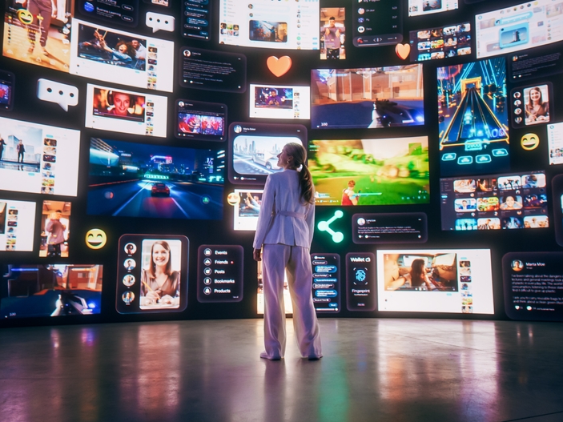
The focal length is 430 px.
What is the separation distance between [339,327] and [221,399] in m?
2.79

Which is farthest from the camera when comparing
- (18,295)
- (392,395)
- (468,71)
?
(468,71)

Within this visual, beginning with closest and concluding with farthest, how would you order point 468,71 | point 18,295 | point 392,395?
point 392,395
point 18,295
point 468,71

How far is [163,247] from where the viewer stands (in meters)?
5.27

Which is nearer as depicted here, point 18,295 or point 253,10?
point 18,295

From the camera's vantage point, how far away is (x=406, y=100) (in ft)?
18.6

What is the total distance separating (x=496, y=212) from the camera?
520cm

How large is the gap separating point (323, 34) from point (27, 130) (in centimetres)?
392

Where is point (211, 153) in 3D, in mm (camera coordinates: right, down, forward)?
(-908, -749, 5568)

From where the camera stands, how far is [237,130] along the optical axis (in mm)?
5683

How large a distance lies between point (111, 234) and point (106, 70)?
1.96 m

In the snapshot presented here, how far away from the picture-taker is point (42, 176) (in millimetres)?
4750

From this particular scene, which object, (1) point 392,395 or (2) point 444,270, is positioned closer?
(1) point 392,395

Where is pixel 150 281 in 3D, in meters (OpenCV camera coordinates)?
(-1.56, 0.85, 5.19)

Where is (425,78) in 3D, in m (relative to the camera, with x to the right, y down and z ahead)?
(1.97, -1.81, 5.72)

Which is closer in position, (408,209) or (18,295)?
(18,295)

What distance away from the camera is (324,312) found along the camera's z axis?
5570 mm

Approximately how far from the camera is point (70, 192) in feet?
16.1

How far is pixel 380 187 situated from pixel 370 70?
166cm

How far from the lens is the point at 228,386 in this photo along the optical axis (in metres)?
2.24

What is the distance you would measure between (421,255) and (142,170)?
365 cm

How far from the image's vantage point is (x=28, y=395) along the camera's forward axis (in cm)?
210

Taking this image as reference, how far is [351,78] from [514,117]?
216 centimetres
